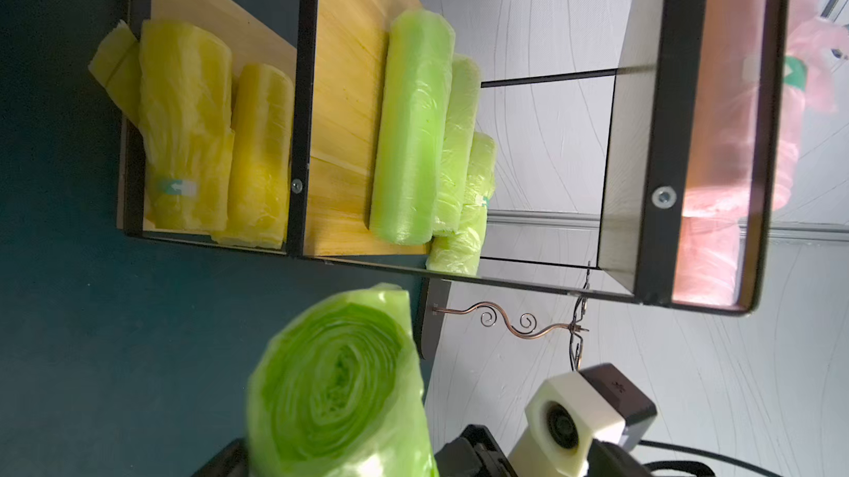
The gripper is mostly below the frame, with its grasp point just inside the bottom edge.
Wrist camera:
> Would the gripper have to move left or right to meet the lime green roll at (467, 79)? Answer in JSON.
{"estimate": "right"}
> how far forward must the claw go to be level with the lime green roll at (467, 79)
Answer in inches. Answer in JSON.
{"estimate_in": 9.5}
